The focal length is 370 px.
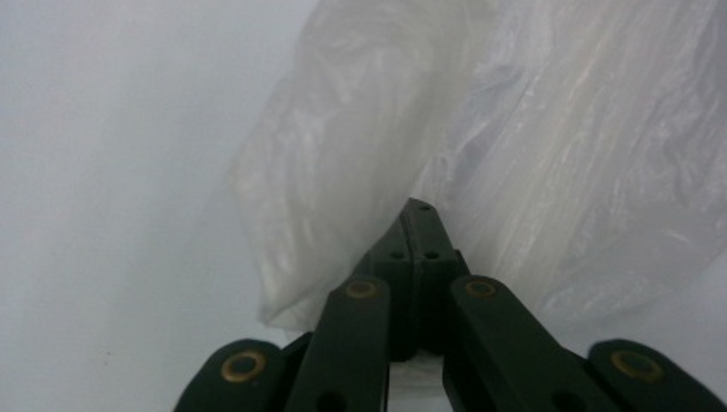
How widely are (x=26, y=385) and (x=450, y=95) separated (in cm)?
17.8

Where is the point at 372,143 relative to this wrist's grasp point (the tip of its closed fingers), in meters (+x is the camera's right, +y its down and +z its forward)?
(-0.007, -0.028, 0.008)

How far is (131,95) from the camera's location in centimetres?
13.8

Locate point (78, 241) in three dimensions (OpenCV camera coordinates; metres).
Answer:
(-0.104, 0.013, 0.135)

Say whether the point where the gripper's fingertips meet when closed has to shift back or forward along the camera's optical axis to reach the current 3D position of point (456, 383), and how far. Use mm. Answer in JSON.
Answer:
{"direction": "back", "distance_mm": 43}

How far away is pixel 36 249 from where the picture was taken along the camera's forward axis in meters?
0.14

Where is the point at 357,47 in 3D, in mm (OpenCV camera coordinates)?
(-2, -53, 123)

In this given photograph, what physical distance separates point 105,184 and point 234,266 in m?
0.06

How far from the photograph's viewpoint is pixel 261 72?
0.13 m

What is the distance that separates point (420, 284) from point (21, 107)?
16.8 centimetres

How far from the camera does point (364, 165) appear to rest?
0.394 feet

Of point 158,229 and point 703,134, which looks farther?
point 158,229

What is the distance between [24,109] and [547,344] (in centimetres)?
19.1

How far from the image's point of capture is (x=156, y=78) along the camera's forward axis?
5.43 inches

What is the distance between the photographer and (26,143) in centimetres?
14.2

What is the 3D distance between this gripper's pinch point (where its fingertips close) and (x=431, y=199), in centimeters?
1.8

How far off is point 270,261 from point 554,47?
0.359 feet

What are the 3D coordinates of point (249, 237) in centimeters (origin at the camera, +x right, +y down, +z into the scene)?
(-3.4, 0.9, 11.2)

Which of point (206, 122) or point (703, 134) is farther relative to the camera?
point (206, 122)

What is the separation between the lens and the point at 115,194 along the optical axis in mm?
135

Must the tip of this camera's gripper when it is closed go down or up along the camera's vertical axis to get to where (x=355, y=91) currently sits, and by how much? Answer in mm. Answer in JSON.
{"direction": "up", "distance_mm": 45}

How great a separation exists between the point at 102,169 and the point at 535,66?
6.12 inches

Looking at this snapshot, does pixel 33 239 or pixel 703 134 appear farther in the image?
pixel 33 239

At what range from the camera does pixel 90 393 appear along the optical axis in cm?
12.7

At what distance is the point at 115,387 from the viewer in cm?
12.7
